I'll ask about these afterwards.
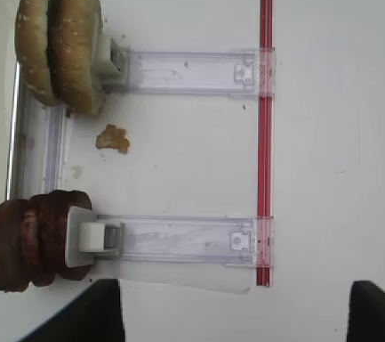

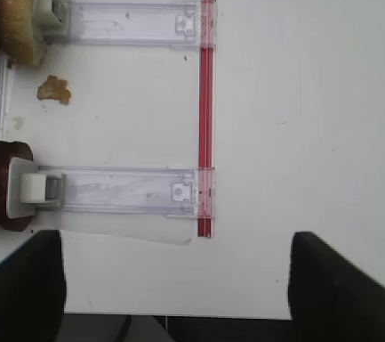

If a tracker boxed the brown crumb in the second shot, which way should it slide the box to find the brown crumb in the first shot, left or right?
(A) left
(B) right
B
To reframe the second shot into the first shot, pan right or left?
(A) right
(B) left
B
